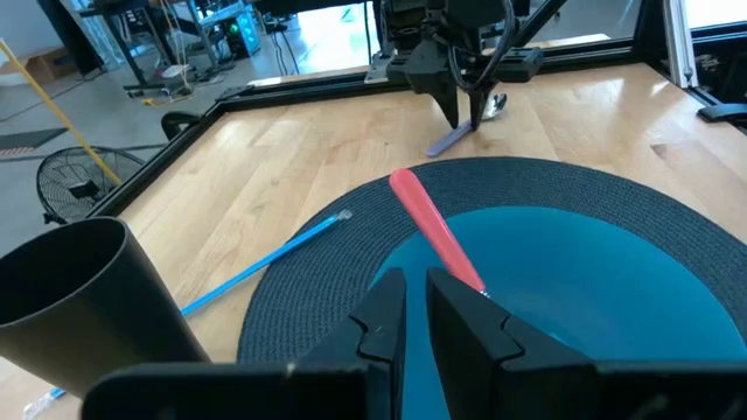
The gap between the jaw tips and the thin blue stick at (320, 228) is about 26.8 cm.
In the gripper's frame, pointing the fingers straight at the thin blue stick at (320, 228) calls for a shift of 6.6 cm to the left and 8.3 cm down.
